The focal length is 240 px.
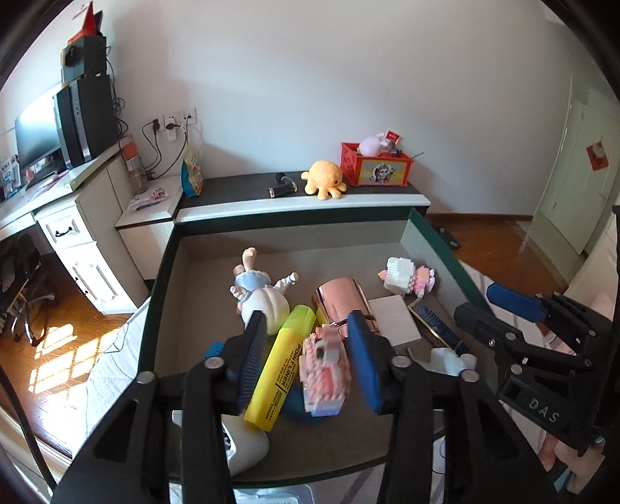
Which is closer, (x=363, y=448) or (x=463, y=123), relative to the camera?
(x=363, y=448)

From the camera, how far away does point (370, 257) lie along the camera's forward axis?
279 mm

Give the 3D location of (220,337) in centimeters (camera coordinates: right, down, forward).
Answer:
(-7.4, 7.2, 19.1)

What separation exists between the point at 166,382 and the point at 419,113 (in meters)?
1.51

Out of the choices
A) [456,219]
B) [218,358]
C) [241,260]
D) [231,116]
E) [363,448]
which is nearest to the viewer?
[218,358]

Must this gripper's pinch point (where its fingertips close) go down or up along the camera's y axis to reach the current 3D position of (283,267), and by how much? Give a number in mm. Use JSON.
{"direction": "up", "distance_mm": 21}

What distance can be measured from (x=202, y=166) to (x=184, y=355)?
1145 millimetres

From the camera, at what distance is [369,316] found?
17.8 cm

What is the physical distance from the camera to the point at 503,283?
122.8cm

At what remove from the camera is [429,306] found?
22.4 cm

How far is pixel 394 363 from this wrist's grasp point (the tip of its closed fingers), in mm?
65

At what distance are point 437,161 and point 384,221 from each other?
4.689ft

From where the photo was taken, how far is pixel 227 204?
0.94 m

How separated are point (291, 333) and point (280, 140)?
112.6cm

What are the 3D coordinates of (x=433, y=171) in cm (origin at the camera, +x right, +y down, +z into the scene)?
(85.8, -56.3, 137.0)

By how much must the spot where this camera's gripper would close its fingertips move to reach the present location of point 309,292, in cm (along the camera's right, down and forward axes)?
(0.4, 0.3, 10.6)

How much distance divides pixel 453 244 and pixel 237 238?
5.407ft

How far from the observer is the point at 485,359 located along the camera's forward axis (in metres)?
0.16

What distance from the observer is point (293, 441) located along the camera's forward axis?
13.3cm

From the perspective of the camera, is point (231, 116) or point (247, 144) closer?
point (231, 116)

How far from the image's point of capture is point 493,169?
1426 mm

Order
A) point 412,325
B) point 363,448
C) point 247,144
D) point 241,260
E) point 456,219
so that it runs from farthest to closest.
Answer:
point 456,219 → point 247,144 → point 241,260 → point 412,325 → point 363,448

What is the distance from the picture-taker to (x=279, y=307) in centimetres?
18.2

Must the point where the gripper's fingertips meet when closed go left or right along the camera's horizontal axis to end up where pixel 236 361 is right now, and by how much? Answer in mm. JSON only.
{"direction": "left", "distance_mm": 23}

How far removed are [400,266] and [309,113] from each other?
1.06 meters

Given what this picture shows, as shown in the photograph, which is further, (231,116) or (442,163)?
(442,163)

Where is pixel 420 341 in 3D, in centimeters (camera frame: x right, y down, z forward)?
(10.7, 8.0, 19.4)
